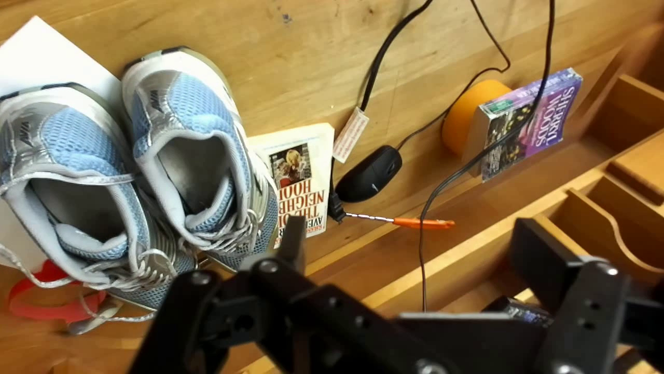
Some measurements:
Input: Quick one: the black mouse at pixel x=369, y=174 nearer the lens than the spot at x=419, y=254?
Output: Yes.
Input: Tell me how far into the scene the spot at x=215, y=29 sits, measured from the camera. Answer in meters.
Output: 0.325 m.
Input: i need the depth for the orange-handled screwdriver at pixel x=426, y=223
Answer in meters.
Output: 0.580 m.
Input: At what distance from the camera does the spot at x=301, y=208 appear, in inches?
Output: 19.6 in.
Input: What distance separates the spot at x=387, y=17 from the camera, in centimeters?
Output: 39.6 cm.
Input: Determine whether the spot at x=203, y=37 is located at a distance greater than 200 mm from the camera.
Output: Yes.
